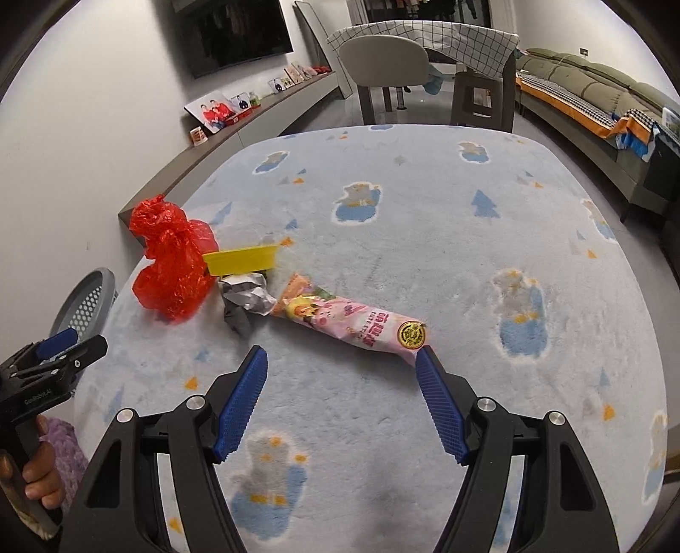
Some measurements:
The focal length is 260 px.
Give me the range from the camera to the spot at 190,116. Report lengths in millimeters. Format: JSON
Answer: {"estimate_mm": 964}
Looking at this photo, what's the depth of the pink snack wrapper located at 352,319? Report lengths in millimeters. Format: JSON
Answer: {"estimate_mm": 178}
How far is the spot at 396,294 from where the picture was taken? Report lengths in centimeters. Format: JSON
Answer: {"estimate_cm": 21.0}
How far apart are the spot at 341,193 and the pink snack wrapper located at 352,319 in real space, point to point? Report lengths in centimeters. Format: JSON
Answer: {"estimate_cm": 19.6}
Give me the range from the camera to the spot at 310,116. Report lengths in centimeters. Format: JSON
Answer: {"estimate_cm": 203.6}
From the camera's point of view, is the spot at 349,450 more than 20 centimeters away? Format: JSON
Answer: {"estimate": false}
